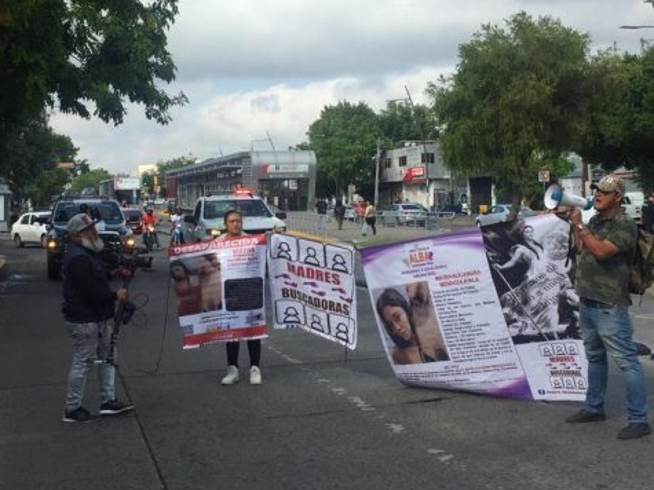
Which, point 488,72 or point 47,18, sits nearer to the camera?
point 47,18

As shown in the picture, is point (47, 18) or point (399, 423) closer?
point (399, 423)

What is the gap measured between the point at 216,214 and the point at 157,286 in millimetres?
4340

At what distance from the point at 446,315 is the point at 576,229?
162 cm

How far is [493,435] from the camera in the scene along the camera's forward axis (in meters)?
6.61

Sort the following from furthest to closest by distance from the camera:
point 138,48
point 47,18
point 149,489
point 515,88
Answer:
point 515,88 → point 138,48 → point 47,18 → point 149,489

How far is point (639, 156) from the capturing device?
4251 cm

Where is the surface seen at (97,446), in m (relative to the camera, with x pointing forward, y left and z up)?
(6.56, 1.69, -1.48)

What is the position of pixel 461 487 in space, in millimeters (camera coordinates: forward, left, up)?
(5475, -823, -1483)

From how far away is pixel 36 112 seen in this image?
57.7 ft

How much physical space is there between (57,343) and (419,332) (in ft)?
19.1

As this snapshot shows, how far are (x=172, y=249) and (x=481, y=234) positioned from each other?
303cm

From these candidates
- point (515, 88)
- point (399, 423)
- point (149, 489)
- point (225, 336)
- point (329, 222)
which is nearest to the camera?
point (149, 489)

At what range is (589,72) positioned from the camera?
3376cm

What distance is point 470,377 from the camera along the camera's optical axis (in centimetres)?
771

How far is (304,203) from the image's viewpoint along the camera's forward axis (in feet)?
124

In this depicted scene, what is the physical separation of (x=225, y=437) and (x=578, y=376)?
2802mm

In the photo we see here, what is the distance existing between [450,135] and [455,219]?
62.3ft

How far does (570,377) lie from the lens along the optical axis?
23.4 ft

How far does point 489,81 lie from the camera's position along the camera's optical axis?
33713mm

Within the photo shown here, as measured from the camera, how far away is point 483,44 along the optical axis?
33962mm

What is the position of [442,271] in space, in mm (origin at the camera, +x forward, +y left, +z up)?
(7744, -998, -232)

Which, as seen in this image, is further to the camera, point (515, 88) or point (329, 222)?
point (329, 222)
